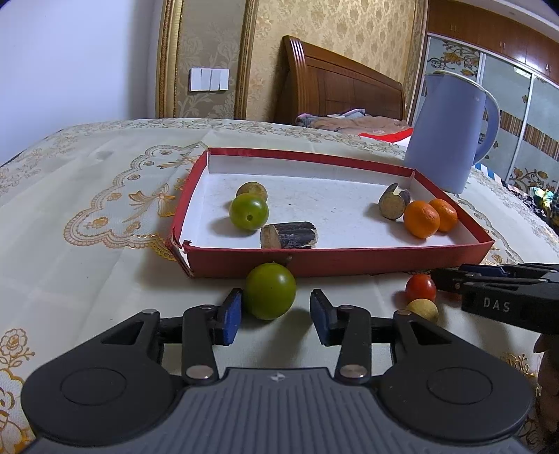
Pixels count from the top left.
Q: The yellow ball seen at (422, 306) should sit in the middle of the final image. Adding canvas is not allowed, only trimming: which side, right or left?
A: left
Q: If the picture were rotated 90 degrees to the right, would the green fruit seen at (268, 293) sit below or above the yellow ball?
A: above
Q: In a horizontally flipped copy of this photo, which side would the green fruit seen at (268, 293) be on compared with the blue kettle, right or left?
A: right
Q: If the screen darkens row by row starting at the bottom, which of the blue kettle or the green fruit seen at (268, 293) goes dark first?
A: the green fruit
